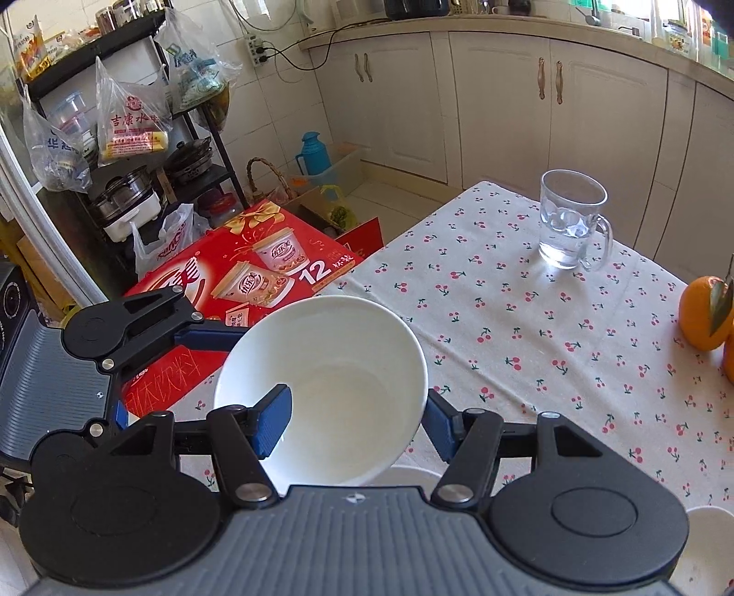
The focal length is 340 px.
Depth estimate for pixel (118, 280), please. Tell me briefly.
Answer:
Estimated at 111 cm.
The bowl @ (330, 394) or pixel (547, 442), farther from camera? Answer in a sentence.
Answer:
The bowl @ (330, 394) is farther.
closer to camera: pixel (267, 437) or pixel (271, 28)? Answer in a sentence.
Answer:
Pixel (267, 437) is in front.
Let me know the depth of pixel (181, 132). Tell me briefly.
Answer:
122 cm or so.
Let me know the depth of pixel (379, 40). Tell me briefly.
Answer:
106 cm or so.
